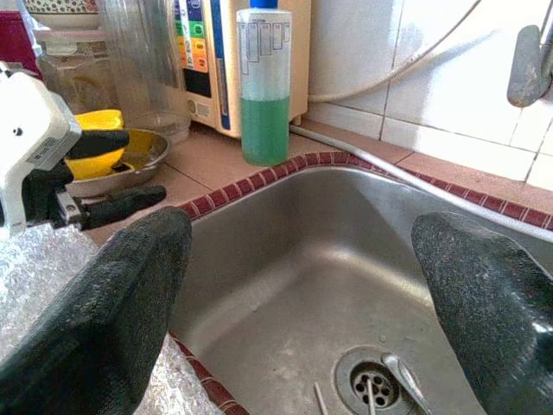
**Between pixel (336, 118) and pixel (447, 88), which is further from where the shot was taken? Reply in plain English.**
Pixel (336, 118), I'd say.

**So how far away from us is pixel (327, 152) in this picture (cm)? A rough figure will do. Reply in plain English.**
About 46 cm from the camera.

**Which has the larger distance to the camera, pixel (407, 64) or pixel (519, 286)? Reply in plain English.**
That would be pixel (407, 64).

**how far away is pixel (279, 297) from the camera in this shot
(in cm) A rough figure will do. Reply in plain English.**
The camera is 45 cm from pixel (279, 297).

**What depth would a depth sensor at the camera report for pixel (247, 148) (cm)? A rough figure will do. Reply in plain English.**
Depth: 42 cm.

